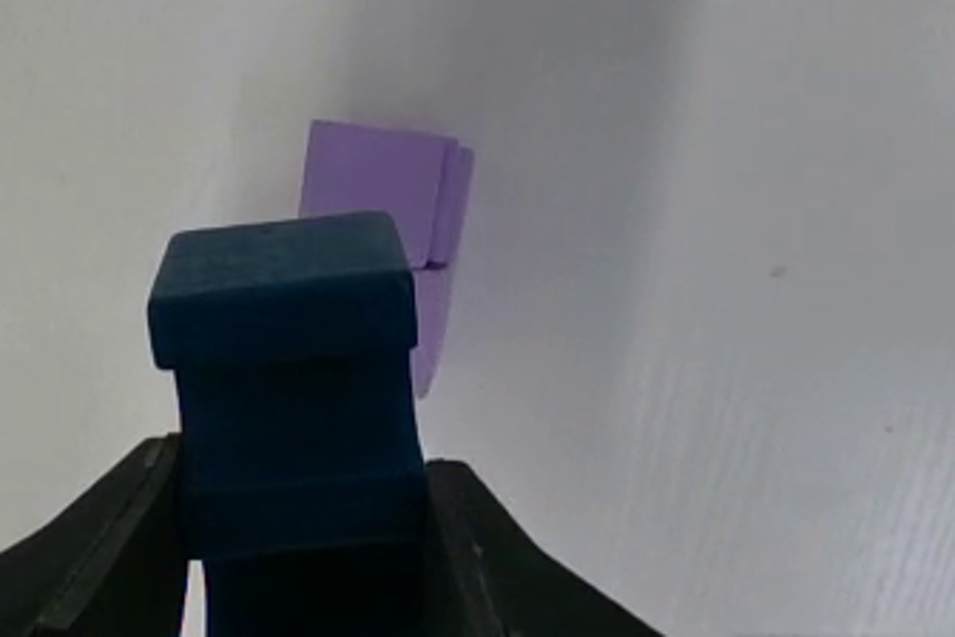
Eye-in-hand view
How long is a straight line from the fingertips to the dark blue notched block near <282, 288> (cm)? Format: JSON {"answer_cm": 3.4}
